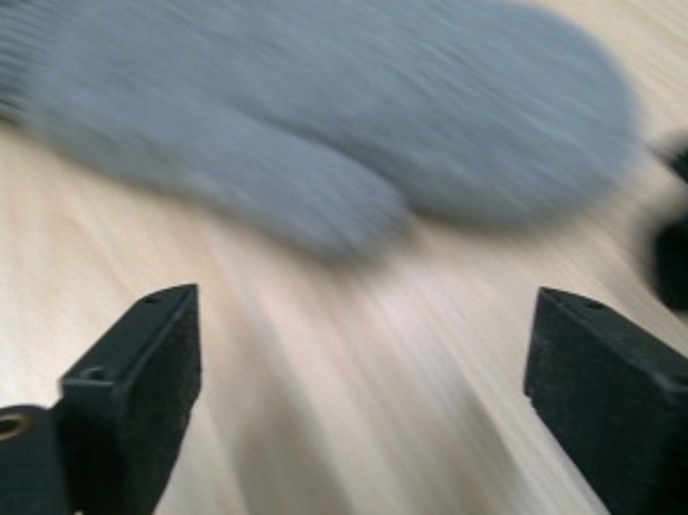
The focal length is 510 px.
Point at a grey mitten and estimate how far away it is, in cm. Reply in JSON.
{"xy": [323, 113], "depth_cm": 13.5}
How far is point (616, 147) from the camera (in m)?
0.137
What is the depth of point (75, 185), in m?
0.157
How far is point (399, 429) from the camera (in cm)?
11.8
